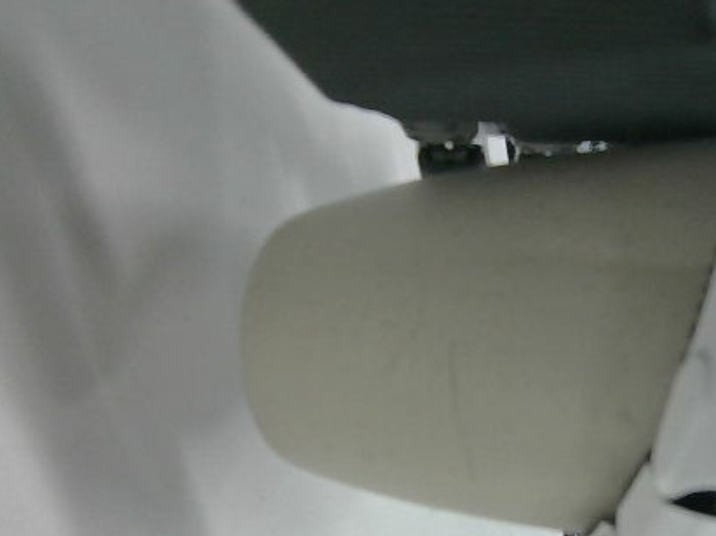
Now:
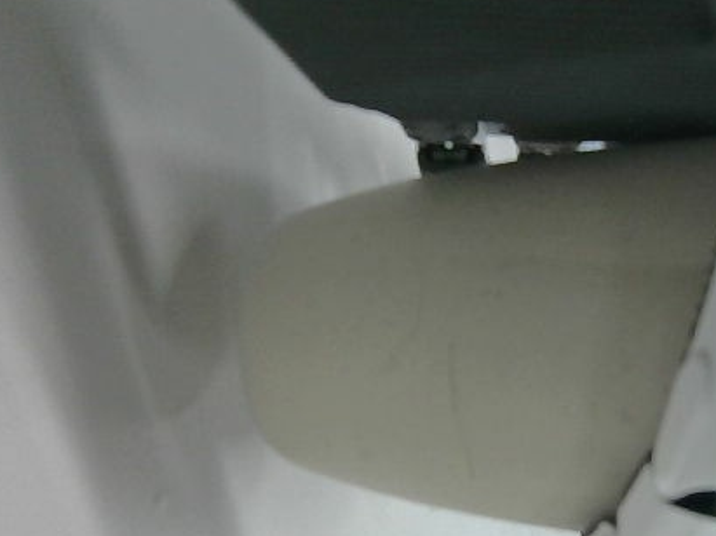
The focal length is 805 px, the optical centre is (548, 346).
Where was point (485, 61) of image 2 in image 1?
on the gripper
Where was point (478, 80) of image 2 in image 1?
on the gripper
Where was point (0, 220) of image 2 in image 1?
out of view
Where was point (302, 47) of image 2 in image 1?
on the gripper
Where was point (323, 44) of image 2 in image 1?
on the gripper
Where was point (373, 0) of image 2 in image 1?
on the gripper
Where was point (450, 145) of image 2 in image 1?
on the gripper
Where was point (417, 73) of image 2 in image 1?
on the gripper
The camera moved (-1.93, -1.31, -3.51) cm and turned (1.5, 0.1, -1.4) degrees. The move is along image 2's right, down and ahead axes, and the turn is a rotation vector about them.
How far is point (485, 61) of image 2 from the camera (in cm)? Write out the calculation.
In image 1: it moves with the camera, so can't triangulate
Depth by eye ~ 8.4 cm
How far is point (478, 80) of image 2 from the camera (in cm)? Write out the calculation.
In image 1: it moves with the camera, so can't triangulate
Depth by eye ~ 8.9 cm
